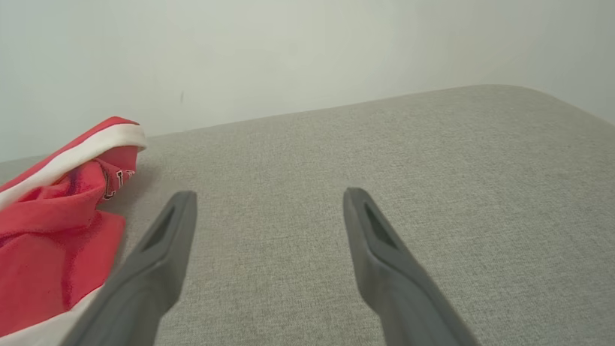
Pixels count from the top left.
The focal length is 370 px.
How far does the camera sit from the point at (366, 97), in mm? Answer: 641 millimetres.
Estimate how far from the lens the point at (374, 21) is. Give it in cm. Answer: 58.9 centimetres.
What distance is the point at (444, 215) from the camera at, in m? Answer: 0.259 metres.
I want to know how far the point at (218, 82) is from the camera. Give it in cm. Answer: 60.6 centimetres.
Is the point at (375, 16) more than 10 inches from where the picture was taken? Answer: Yes.
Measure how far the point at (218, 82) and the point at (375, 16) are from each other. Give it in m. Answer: 0.268 metres.
